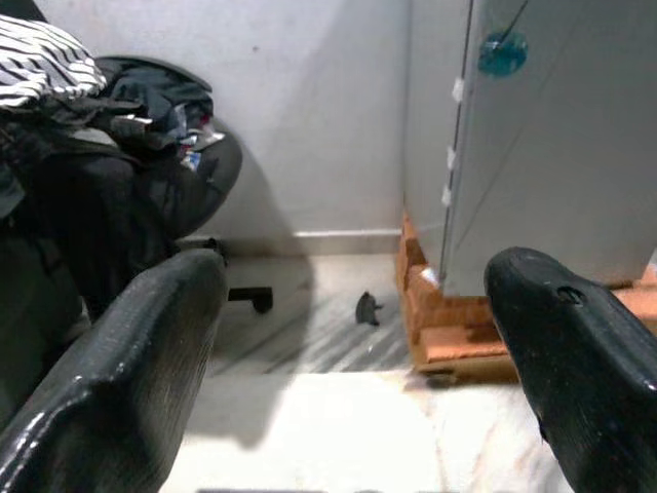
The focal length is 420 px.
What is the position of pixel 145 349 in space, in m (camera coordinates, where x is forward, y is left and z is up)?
(0.062, 0.028, -0.015)

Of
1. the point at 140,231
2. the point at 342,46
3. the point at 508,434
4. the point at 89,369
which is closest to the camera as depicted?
the point at 89,369

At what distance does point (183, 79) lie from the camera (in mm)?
1003

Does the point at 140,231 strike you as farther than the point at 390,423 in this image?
No

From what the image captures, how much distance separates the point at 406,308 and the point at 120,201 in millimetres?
753

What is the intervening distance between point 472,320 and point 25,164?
95.8cm

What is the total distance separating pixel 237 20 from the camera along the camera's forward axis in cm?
100.6

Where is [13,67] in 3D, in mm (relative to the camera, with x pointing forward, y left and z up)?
(642, 498, 281)

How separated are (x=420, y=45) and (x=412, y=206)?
16.32 inches

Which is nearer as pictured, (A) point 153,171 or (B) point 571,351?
(B) point 571,351

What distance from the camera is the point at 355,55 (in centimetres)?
104.8

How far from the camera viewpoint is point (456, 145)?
71.2cm

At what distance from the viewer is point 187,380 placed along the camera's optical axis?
3.03 inches

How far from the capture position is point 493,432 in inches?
34.60

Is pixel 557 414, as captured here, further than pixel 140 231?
No

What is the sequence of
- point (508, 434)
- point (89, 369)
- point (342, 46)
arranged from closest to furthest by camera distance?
point (89, 369) → point (508, 434) → point (342, 46)

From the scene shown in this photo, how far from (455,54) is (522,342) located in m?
0.682

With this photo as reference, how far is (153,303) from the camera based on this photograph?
6.9 cm

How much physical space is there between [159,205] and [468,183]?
559 mm

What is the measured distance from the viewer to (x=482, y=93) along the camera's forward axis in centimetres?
64.8

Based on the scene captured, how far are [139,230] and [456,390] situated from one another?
76.0 cm

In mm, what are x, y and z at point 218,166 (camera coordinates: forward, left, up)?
(923, 256, 178)

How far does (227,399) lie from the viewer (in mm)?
988
